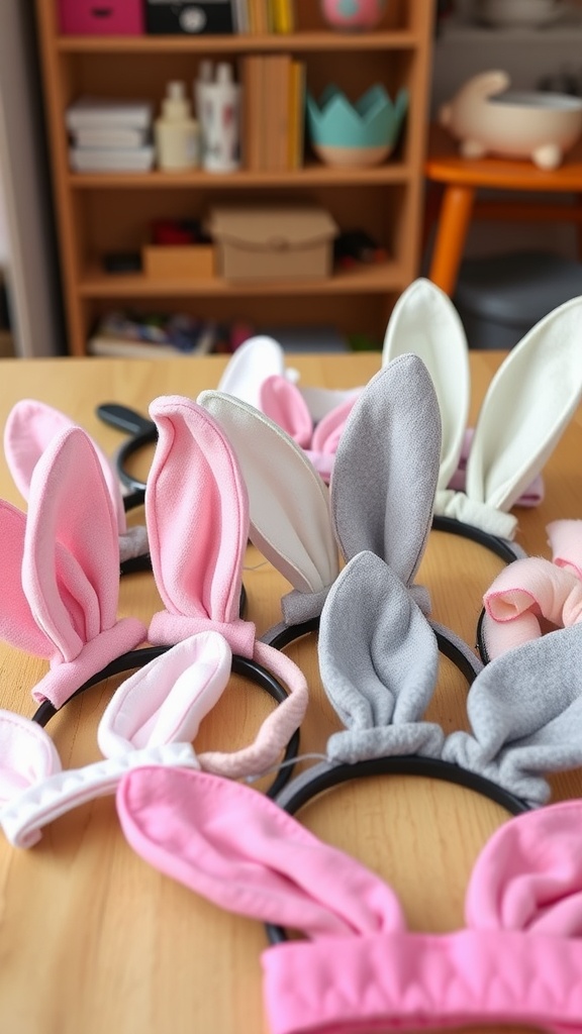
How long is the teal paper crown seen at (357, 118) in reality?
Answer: Measured along its longest side, the teal paper crown seen at (357, 118) is about 20 centimeters.
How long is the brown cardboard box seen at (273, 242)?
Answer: The longest measurement of the brown cardboard box seen at (273, 242) is around 24 centimeters.
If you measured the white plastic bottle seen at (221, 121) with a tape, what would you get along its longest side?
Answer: The length of the white plastic bottle seen at (221, 121) is about 22 centimeters.
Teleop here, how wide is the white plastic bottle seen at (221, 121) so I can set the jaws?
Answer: Measured across, the white plastic bottle seen at (221, 121) comes to 8 centimeters.
